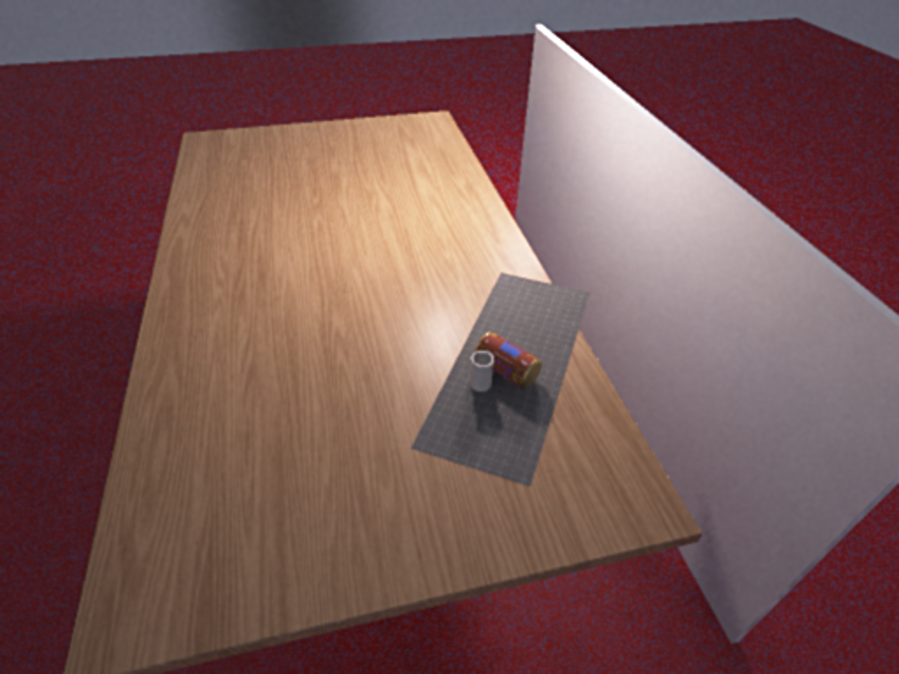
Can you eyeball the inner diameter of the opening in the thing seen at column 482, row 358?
1.5 inches

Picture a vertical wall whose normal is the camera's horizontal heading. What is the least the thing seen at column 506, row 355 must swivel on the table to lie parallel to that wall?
41 deg

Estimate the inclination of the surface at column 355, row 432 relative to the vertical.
90 deg

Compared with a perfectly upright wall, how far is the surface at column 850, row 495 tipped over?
0 deg

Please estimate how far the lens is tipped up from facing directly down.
47 deg

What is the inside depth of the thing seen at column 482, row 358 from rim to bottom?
2.5 inches

